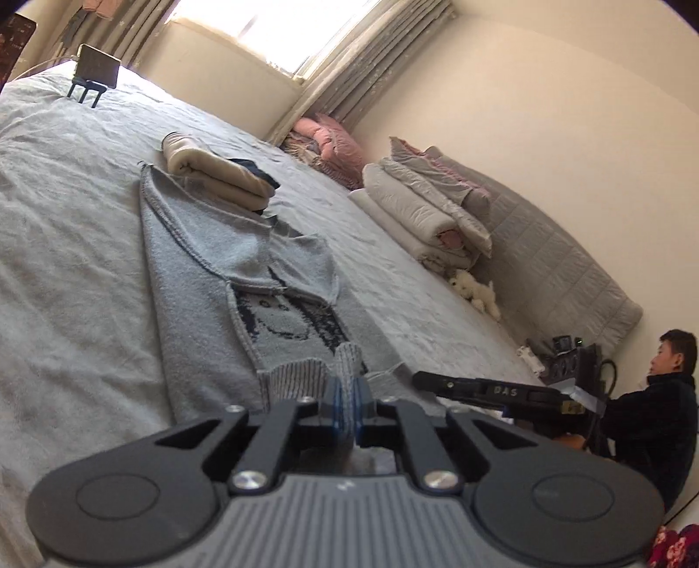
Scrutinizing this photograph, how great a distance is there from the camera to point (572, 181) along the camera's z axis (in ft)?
4.934

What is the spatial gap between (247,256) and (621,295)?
1795 mm

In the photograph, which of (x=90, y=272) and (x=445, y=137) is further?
(x=445, y=137)

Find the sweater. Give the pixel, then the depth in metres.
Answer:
[205, 279], 0.267 metres

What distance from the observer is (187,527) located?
0.043 m

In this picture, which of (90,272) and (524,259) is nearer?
(90,272)

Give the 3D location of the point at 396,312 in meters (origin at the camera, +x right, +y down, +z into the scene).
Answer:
(0.098, 0.009, 0.613)

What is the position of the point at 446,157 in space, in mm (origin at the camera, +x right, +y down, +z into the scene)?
(734, -1076, 2082)

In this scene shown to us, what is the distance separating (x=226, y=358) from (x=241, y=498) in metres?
0.173

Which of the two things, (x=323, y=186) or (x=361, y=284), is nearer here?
(x=361, y=284)

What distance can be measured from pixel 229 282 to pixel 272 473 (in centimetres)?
24.0

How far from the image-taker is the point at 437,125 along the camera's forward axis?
2.200m

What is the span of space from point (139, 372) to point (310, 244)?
395 millimetres

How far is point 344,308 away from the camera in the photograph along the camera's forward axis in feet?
1.417

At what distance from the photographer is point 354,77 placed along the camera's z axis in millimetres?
2289

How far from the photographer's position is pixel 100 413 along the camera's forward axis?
0.119 meters

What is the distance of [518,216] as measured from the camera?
1.667 m

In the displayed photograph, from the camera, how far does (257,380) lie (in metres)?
0.219

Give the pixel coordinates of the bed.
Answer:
[65, 209]
